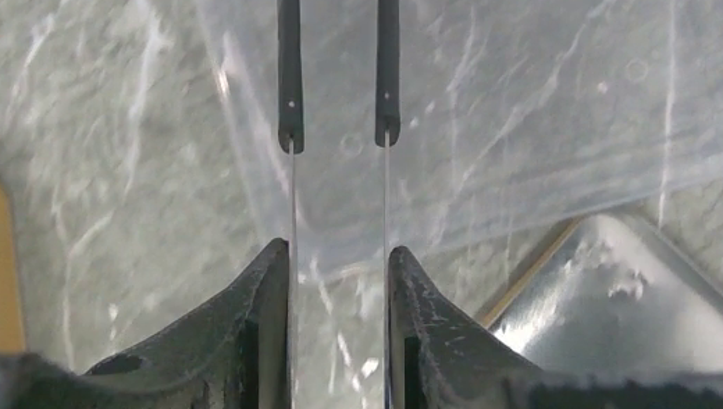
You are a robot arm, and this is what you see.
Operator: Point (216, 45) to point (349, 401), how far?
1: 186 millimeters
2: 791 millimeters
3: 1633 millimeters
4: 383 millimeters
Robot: 1
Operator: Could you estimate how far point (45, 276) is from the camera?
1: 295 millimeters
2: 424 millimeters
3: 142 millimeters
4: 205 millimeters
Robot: 1
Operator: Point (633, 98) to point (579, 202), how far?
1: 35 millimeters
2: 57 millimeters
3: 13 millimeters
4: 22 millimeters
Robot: 2
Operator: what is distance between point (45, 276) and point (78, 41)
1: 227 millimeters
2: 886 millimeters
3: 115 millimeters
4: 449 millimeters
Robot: 3
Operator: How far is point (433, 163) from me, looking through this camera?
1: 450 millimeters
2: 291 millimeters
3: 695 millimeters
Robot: 2
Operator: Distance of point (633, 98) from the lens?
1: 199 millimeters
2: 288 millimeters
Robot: 2
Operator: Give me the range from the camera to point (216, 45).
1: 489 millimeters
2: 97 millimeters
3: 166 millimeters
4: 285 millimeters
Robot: 4
